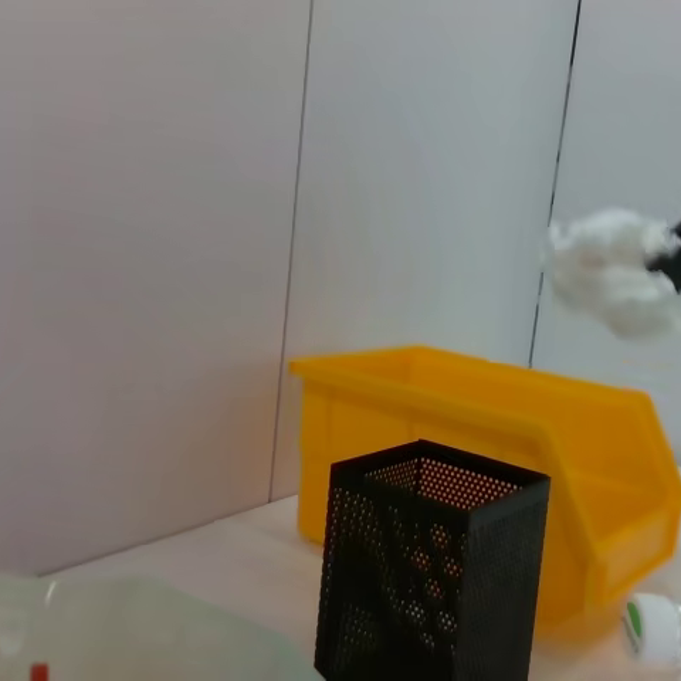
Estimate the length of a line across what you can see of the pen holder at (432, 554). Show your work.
Real span ≈ 9.4 cm
Edge pixels: (325, 556), (540, 574)
Span in the image = √((540 - 325)² + (574 - 556)²) = 216 px
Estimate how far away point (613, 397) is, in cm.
54.1
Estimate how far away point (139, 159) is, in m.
0.473
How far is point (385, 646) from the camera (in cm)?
35.4
